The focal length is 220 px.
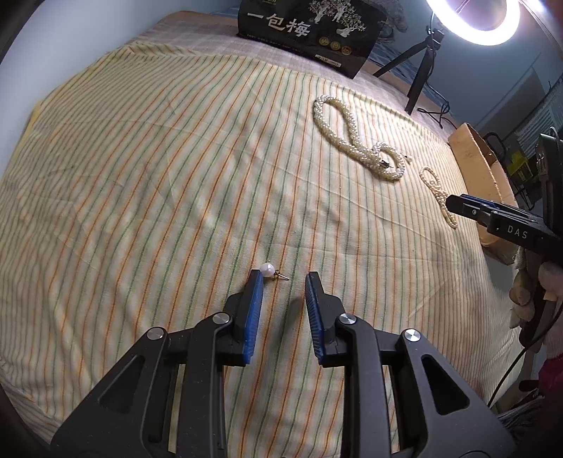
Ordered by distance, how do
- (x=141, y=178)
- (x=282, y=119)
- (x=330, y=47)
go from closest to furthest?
(x=141, y=178) < (x=282, y=119) < (x=330, y=47)

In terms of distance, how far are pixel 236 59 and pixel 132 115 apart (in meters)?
0.152

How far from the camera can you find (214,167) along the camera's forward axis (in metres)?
0.146

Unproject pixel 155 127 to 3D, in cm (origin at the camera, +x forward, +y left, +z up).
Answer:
(14.4, 10.3, 7.7)

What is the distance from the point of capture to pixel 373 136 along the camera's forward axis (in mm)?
228

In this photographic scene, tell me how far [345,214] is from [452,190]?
0.224 metres

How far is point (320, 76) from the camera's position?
26.4cm

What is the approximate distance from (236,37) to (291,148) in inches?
11.37

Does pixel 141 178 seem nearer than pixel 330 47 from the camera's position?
Yes

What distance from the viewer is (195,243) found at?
12.1cm

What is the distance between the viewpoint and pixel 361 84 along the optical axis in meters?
0.306

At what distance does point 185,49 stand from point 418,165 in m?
0.354

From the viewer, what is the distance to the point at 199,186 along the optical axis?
0.136 m

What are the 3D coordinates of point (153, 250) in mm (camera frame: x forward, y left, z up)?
(111, 75, -17)

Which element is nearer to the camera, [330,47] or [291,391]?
[291,391]

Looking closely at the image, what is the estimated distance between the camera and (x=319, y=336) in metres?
0.071

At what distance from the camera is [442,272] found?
0.560 ft

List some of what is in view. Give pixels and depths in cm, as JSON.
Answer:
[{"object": "striped cloth", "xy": [141, 176], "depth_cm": 12.5}, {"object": "pearl stud earring", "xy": [268, 270], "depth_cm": 12.7}]
